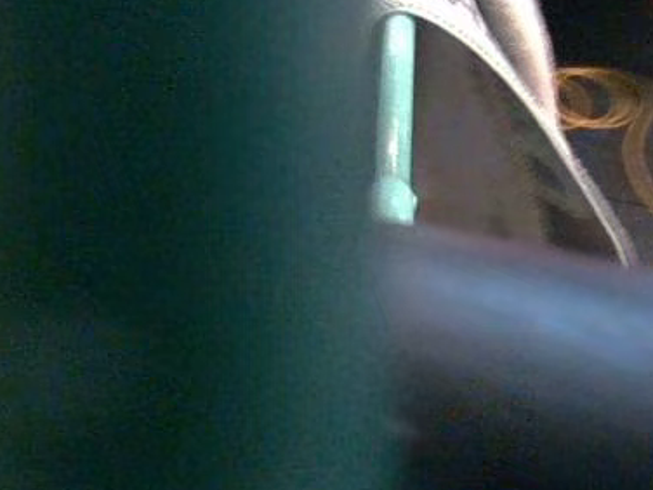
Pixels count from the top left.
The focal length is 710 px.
[request] How much distance separates the camera from the surface at (72,134) in cm? Use a full sentence.
[reply] In this image, the depth of the surface at (72,134) is roughly 6.2 cm.
[request] Estimate the distance between the camera and the surface at (320,252). Give it in cm. Use a full sentence.
[reply] The camera sees the surface at (320,252) at a depth of 7.2 cm.
[request] From this vantage point, how far off is the surface at (94,9) in cm? Use a full sentence.
[reply] The surface at (94,9) lies at roughly 6.2 cm from the camera.
[request] What's the depth to the surface at (18,228) in cm? Use a full sentence.
[reply] The surface at (18,228) lies at roughly 6.2 cm from the camera.
[request] What distance is the surface at (318,351) from the camera at in cm? Use a full sentence.
[reply] The camera is separated from the surface at (318,351) by 6.6 cm.
